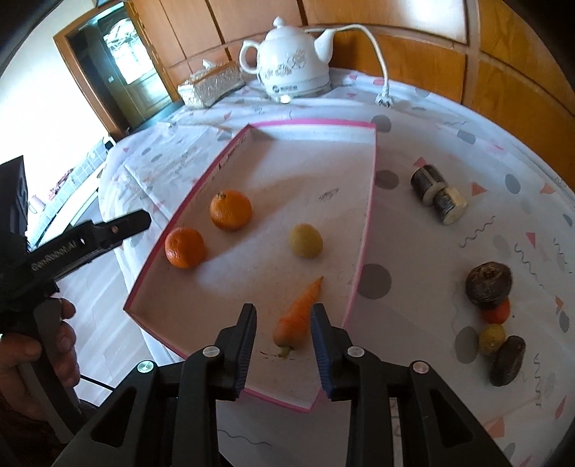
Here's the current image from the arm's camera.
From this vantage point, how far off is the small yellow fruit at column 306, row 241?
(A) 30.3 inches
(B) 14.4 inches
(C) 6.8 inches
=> C
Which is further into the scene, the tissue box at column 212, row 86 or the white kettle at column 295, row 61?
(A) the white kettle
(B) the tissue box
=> B
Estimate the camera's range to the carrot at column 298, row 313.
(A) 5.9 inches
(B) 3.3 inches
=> A
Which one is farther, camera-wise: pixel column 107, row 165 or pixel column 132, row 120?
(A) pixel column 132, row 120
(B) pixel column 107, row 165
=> A
